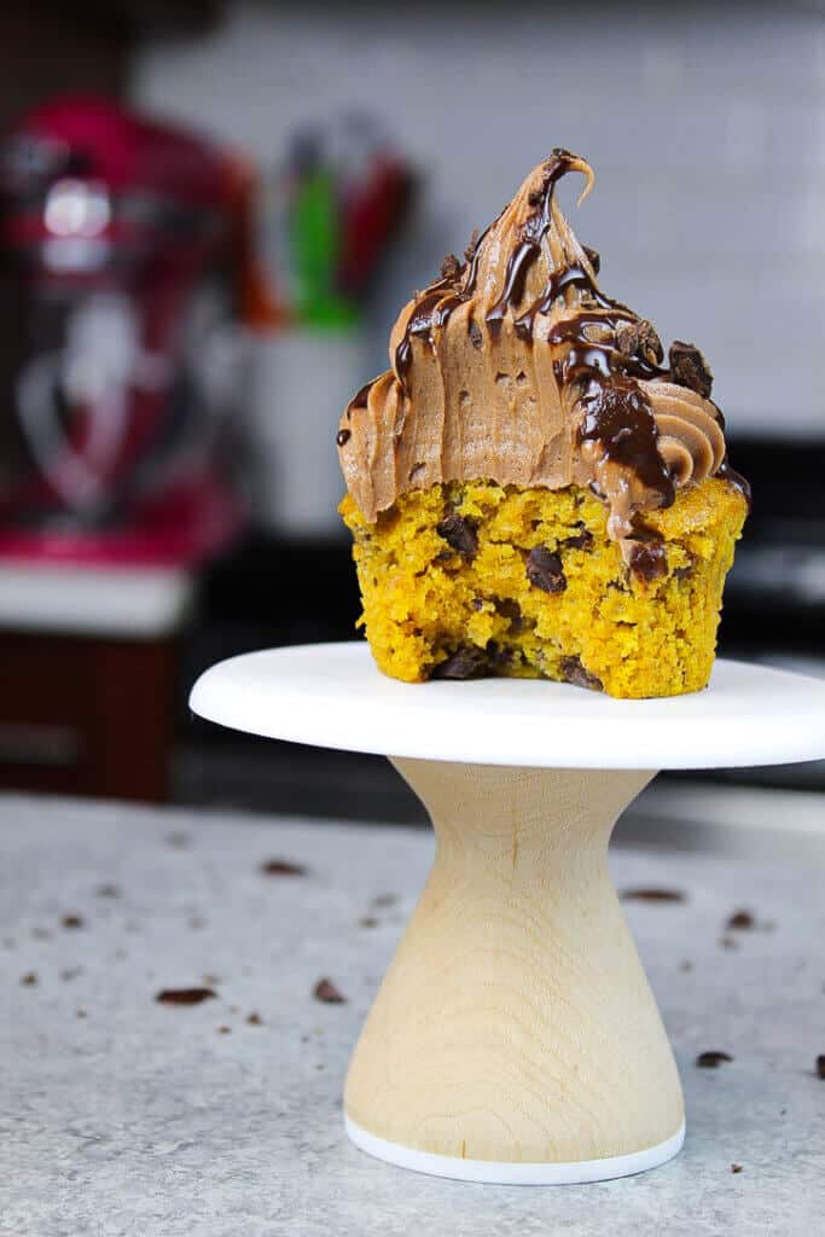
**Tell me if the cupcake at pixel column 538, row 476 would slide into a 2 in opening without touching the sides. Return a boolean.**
False

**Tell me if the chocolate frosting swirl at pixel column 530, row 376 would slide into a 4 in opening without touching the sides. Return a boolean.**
True

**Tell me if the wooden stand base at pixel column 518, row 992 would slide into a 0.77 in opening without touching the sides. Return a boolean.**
False

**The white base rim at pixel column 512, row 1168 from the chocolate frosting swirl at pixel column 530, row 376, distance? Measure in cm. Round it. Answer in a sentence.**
The 3D distance between the white base rim at pixel column 512, row 1168 and the chocolate frosting swirl at pixel column 530, row 376 comes to 13 cm.

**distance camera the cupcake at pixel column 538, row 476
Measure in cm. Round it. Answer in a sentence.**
The range from the camera to the cupcake at pixel column 538, row 476 is 44 cm.

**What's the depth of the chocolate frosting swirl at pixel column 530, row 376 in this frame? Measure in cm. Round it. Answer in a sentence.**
The camera is separated from the chocolate frosting swirl at pixel column 530, row 376 by 44 cm.

